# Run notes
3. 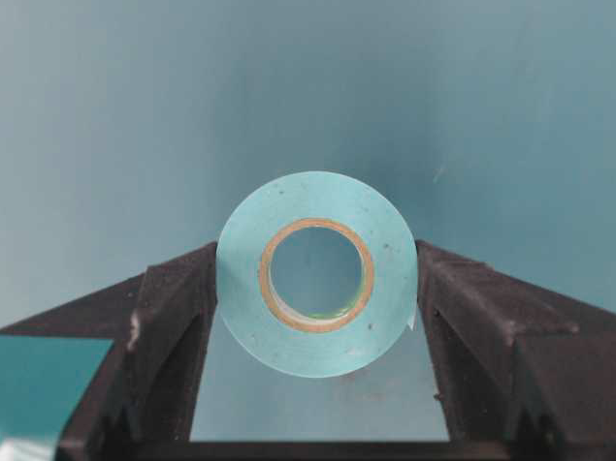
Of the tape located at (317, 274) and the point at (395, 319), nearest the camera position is the point at (395, 319).
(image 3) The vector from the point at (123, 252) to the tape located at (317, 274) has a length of 6.6 cm.
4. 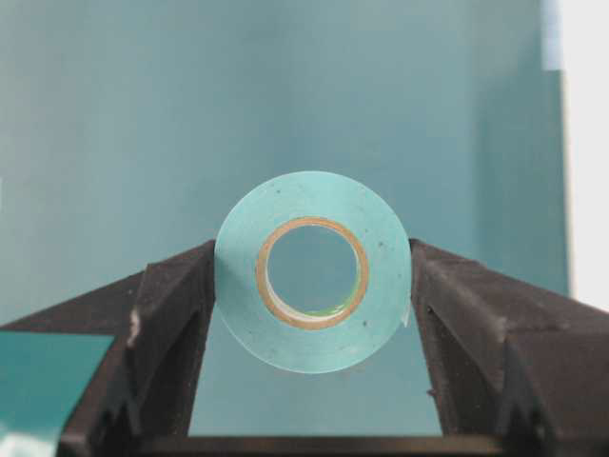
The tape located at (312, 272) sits 33.8 cm from the camera.
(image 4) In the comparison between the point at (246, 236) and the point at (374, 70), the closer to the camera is the point at (246, 236).
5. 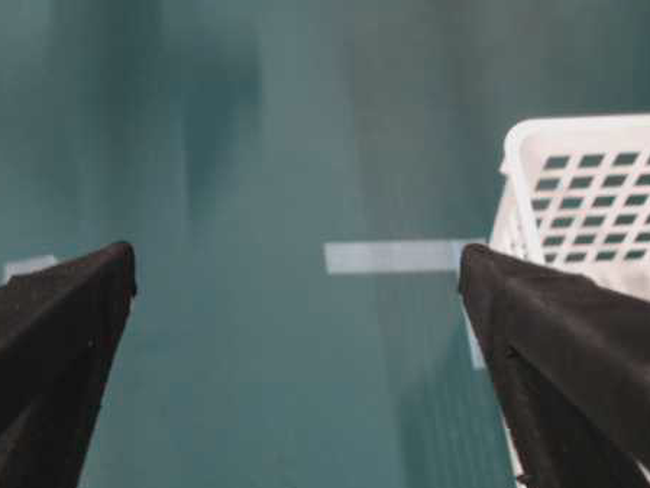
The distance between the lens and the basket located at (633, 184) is 43.5 cm.
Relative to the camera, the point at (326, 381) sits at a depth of 46.5 cm.
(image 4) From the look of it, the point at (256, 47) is 34.7 cm from the camera.
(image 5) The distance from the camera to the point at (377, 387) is 46.6 cm.
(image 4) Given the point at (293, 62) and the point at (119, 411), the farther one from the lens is the point at (293, 62).
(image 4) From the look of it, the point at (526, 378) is 8.7 cm from the camera.
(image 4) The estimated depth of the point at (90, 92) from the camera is 34.3 cm.
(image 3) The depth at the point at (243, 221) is 16.2 cm.
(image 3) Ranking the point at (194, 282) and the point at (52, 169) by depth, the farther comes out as the point at (52, 169).
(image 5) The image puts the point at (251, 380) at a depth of 46.2 cm.
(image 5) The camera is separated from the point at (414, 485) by 44.3 cm.
